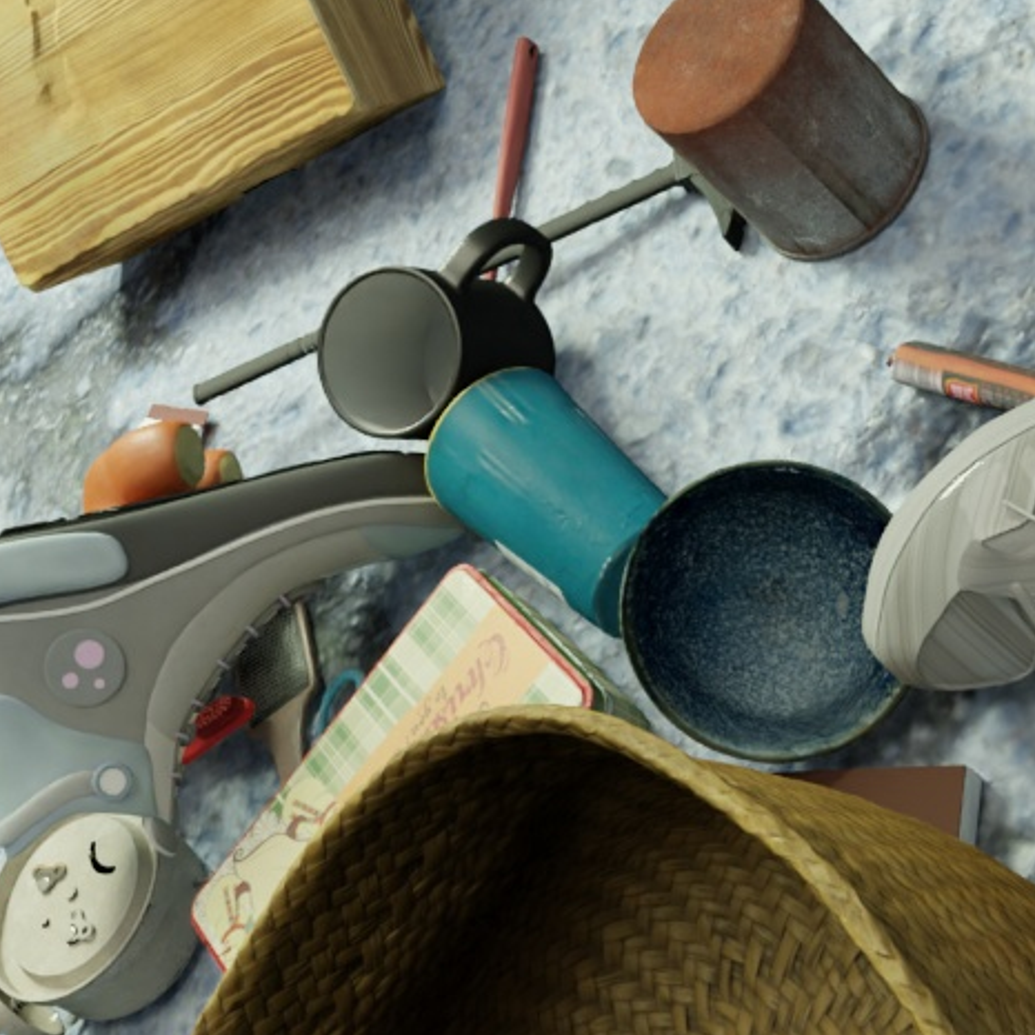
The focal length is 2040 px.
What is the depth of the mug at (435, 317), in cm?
94.0
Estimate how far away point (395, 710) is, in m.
0.841
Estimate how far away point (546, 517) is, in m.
0.840
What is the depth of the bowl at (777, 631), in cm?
78.2
